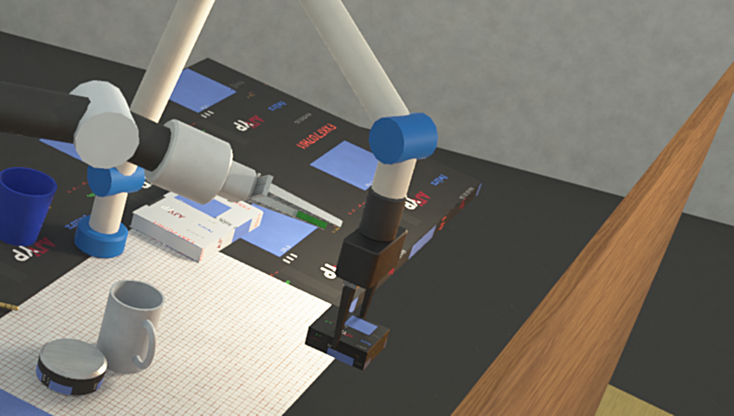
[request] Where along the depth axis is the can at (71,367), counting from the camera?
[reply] It's 1.95m away.
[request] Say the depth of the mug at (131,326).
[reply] Estimated at 2.00m.
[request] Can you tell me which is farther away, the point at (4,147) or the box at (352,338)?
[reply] The point at (4,147) is more distant.
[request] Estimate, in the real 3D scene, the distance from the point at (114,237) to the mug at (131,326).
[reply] Somewhere around 0.29m.
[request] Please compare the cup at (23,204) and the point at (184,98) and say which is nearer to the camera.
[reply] It looks like the cup at (23,204) is nearer.
